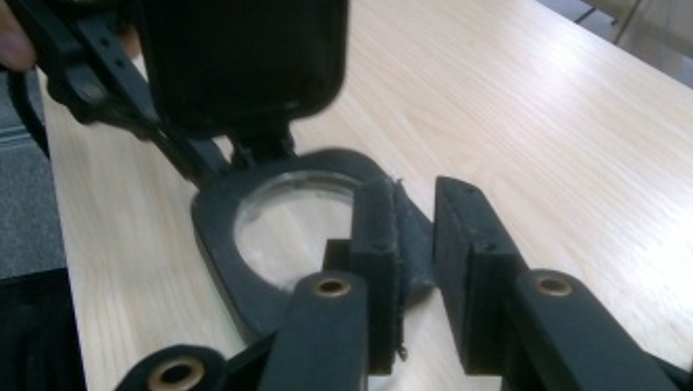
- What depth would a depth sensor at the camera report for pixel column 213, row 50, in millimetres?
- 143 millimetres.
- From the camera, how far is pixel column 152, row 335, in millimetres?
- 209 millimetres.
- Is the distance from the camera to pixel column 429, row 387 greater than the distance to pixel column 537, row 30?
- No.
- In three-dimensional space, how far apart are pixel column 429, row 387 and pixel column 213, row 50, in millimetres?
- 166 millimetres.
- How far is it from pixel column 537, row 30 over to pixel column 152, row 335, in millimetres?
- 515 millimetres.
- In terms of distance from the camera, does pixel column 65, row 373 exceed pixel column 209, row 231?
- Yes.
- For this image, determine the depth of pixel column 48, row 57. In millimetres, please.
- 175 millimetres.
